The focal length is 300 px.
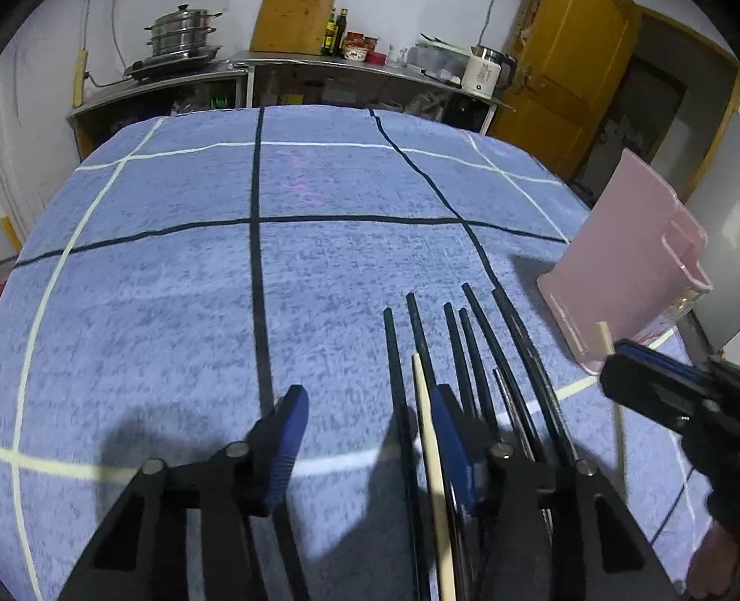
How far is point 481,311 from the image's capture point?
0.19 metres

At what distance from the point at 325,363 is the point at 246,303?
55 mm

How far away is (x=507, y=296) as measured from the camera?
20.5 centimetres

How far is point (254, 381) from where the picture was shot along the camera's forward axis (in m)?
0.13

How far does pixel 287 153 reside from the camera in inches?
10.74

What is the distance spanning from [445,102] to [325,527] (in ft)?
5.37

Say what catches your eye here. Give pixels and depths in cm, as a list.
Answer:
- table (177, 282): 15.1 cm
- black chopstick (397, 370): 15.0 cm

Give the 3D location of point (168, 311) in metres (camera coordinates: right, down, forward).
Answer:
(-0.110, 0.005, 0.138)

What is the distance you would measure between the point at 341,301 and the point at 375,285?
0.083 ft

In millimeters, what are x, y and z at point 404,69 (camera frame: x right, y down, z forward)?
(164, -1102, 1108)

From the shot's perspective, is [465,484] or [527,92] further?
[527,92]

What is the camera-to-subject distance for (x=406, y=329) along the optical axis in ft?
0.55

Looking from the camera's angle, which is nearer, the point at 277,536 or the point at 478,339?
the point at 277,536

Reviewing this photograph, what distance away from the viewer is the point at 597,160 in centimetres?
246.6

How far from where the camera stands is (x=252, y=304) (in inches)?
6.07

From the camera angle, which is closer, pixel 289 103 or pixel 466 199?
pixel 466 199

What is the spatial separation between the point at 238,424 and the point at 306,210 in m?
0.16

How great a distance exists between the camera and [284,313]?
0.16 meters
